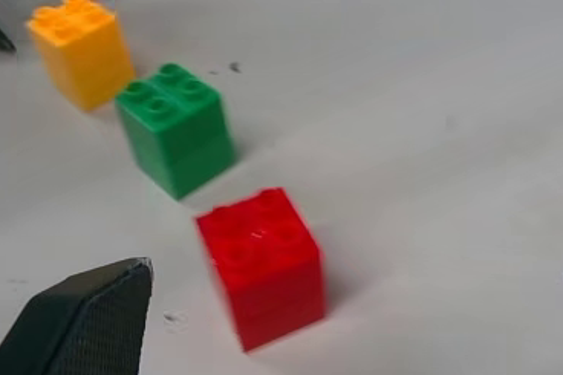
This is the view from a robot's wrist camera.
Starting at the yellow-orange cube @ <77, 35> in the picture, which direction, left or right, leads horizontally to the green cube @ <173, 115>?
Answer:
right
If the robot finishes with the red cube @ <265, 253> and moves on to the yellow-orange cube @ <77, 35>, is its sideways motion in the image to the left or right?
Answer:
left
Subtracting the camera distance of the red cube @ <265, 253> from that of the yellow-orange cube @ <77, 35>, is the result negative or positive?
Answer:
positive
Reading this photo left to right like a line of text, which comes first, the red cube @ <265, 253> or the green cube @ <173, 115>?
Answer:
the green cube
